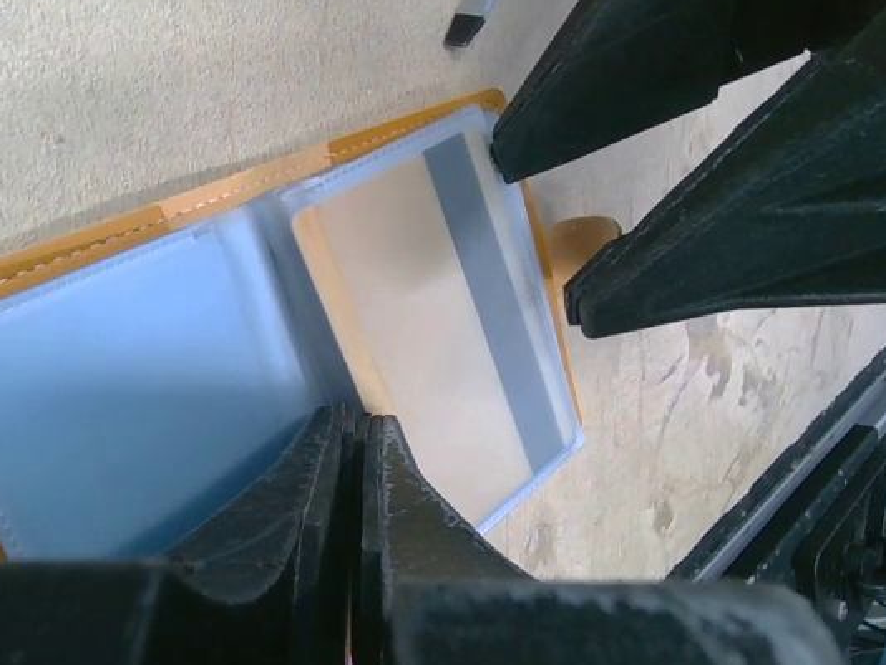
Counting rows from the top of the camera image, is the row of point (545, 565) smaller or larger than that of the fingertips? The row number is larger for point (545, 565).
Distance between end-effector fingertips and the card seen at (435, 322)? Around 0.03 m to the card seen at (435, 322).
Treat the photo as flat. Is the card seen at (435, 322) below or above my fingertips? In the photo, the card seen at (435, 322) is above the fingertips.
